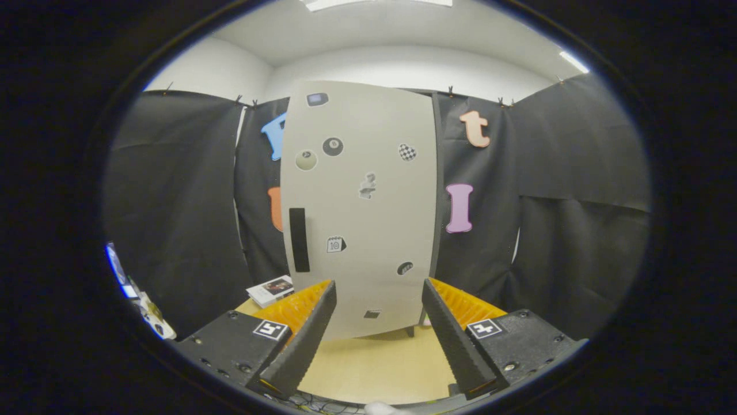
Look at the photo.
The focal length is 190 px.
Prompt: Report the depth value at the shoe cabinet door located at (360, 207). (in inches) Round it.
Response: 16 inches.

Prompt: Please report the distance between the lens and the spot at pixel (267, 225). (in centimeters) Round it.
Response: 104 centimeters.

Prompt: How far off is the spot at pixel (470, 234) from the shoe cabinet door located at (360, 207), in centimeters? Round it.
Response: 93 centimeters.

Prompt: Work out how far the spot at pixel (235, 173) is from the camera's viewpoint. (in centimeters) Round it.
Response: 100 centimeters.

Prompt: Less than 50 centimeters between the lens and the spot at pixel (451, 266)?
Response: No.

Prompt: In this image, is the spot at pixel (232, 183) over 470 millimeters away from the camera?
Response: Yes.

